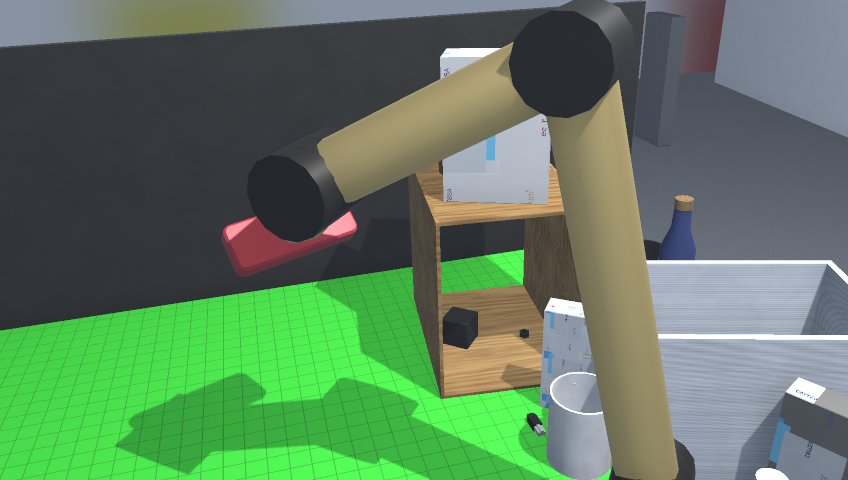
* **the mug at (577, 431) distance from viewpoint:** 86 centimeters
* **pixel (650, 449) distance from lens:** 70 centimeters
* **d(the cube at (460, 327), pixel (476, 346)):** 5 centimeters
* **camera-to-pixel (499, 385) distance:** 107 centimeters
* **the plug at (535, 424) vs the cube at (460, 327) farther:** The cube
